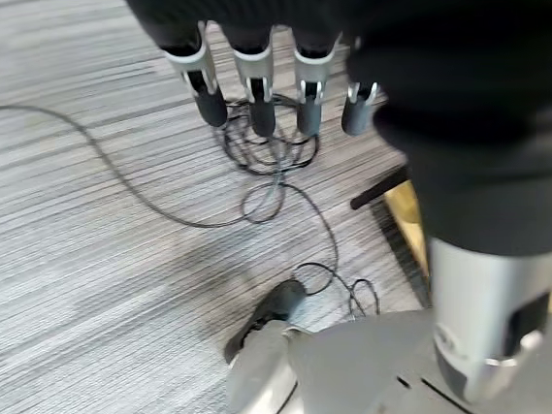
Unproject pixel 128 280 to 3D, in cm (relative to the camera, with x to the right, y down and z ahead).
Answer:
(-23.5, 11.9, 49.5)

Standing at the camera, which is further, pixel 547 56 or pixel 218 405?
pixel 218 405

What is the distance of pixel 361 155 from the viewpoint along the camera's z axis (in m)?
0.637

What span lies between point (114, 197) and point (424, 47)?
55.2 cm

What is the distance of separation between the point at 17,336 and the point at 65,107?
0.366 m

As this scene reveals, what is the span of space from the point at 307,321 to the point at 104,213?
386mm

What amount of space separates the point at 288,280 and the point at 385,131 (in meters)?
0.502

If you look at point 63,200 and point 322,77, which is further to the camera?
point 63,200

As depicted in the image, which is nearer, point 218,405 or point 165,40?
point 165,40

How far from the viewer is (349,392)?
0.144 m

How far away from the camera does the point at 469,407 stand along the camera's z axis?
0.093m

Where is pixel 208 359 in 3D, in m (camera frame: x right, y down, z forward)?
(-0.111, 0.251, 0.488)

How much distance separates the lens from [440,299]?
71 mm

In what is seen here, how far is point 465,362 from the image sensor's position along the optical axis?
74 millimetres

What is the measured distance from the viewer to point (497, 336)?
2.55 inches

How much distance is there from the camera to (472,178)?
0.051 metres

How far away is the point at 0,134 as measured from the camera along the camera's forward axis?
51.1 centimetres

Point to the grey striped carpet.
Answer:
(85,254)
